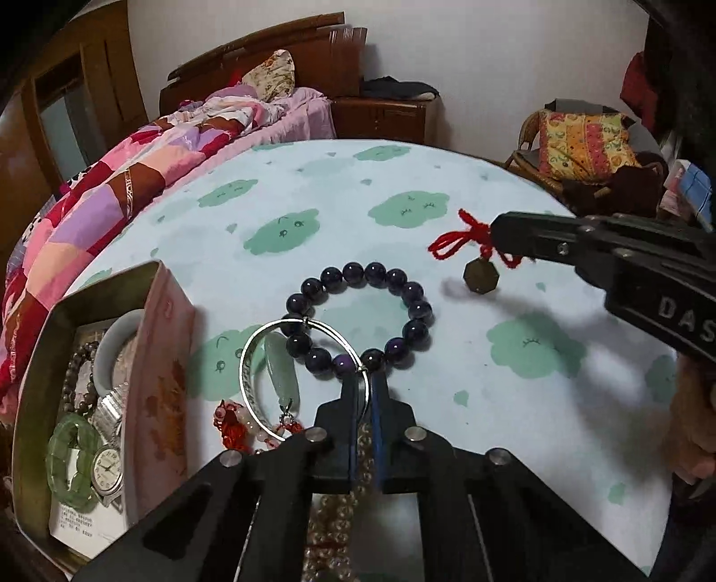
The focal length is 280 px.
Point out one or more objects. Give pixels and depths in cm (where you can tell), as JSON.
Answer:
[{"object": "pale jade pendant", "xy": [281, 372], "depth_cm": 13.3}, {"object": "cord", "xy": [452, 244]}, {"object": "silver bangle", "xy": [260, 381]}, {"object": "cloud-print tablecloth", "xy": [448, 179], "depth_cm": 23.9}, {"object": "bronze octagonal charm", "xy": [480, 279], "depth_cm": 15.3}, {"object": "watch", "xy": [108, 468]}]

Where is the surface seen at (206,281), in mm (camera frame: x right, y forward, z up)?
(-116, 184, 20)

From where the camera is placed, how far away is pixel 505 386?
12.2 centimetres

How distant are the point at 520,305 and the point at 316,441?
143 millimetres

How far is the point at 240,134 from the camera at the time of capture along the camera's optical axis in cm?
90.1

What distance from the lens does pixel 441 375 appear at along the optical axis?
0.433 ft

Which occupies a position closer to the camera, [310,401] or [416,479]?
[416,479]

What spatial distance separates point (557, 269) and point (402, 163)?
0.620ft

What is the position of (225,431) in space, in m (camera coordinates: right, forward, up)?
(-0.064, 0.109, -0.058)

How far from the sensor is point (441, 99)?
1.252 m

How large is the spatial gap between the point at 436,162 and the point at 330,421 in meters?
0.278

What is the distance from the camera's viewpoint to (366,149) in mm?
292

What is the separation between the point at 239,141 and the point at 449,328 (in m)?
1.123

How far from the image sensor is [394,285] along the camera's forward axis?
16.4 centimetres

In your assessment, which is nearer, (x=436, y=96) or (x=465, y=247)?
(x=465, y=247)

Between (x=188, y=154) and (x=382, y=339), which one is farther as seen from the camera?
(x=188, y=154)

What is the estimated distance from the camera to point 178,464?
0.324 ft

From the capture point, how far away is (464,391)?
125 millimetres
